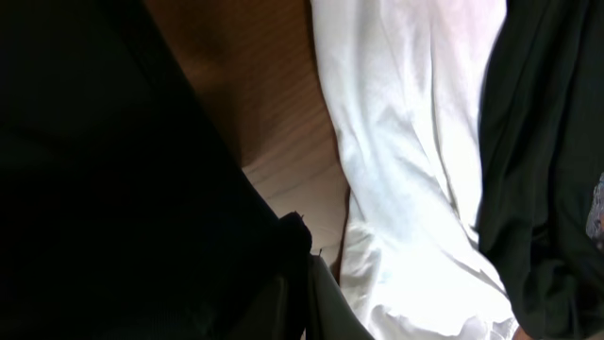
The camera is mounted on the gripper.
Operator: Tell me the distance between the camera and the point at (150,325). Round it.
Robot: 8 in.
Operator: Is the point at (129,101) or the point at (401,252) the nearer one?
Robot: The point at (129,101).
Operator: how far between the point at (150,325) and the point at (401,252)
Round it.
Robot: 7 in.
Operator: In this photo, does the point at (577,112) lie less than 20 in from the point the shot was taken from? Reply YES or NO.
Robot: YES.
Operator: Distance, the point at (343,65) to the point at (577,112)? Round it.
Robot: 7 in.
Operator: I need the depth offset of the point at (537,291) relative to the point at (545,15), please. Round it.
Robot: 2 in.
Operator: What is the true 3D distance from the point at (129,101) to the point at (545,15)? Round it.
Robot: 10 in.
